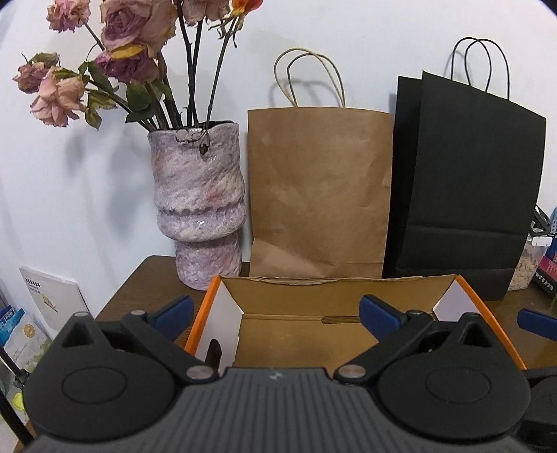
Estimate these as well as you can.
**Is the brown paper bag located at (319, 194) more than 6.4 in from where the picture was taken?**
Yep.

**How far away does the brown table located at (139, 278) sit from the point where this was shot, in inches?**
15.7 in.

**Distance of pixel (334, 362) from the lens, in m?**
0.266 m.

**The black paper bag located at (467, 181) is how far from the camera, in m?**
0.267 m.

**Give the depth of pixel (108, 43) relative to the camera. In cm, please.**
14.5 cm.

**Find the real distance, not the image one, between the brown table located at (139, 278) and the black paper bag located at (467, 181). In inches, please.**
20.6 in.

